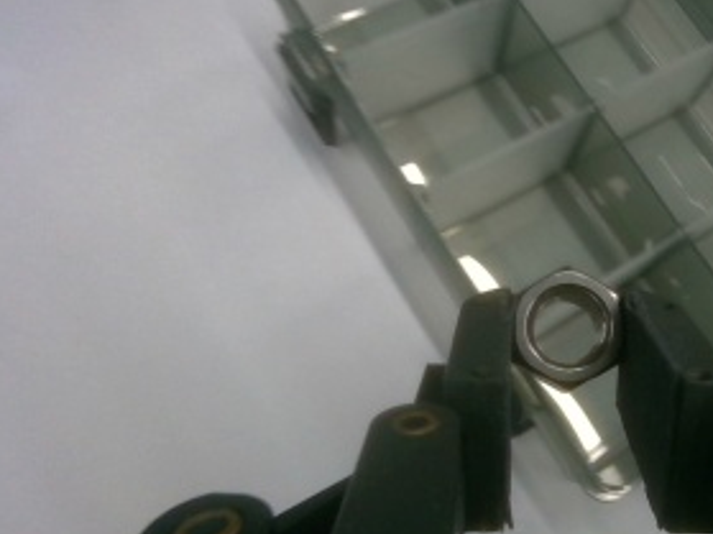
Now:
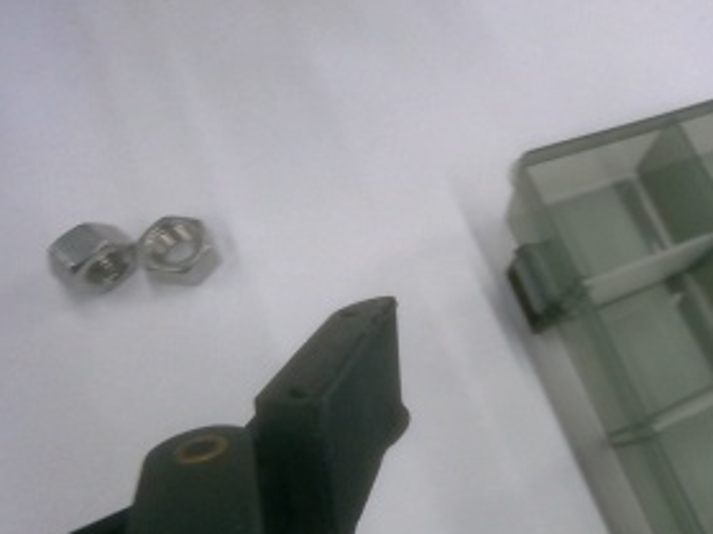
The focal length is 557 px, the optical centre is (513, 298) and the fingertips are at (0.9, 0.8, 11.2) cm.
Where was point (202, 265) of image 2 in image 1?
out of view
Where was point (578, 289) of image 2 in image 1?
[330, 68]
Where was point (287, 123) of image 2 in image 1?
out of view
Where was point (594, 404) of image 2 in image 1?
[399, 211]
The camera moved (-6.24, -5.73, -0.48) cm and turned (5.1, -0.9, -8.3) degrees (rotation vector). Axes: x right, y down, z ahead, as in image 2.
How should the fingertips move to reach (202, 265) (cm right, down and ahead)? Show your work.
Same point in image 1: out of view, so can't triangulate
Estimated depth ~ 18.9 cm
Right of the camera = (x - centre x) * depth / focal length = (202 - 513) * 18.9 / 557 = -10.6 cm
Down from the camera = (y - centre y) * depth / focal length = (265 - 298) * 18.9 / 557 = -1.1 cm
From the fingertips = (right, down, depth) - fingertips = (-10.6, -1.1, 18.9) - (0.9, 0.8, 11.2) = (-11.5, -1.9, 7.7) cm
Between the fingers? no
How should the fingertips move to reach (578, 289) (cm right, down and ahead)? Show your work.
Same point in image 1: (330, 68)
Lens distortion: small
Corrected for the turn = (330, 68) rotated by (-5.1, 0.9, 8.3) degrees = (376, 103)
Parallax in x = 376 - 578 = -202 px
Pixels from centre = 376 - 513 = -137 px
Depth = (focal length * move right - pixels from centre * move ahead) / parallax = (557 * (-6.24) - (-137) * (-0.48)) / (-202) = (-3475.68 - 65.76) / (-202) = -3541.44 / (-202) = 17.5 cm
Right of the camera = (x - centre x) * depth / focal length = (578 - 513) * 17.5 / 557 = 2.0 cm
Down from the camera = (y - centre y) * depth / focal length = (289 - 298) * 17.5 / 557 = -0.3 cm
From the fingertips = (right, down, depth) - fingertips = (2.0, -0.3, 17.5) - (0.9, 0.8, 11.2) = (1.1, -1.1, 6.3) cm
Between the fingers? no
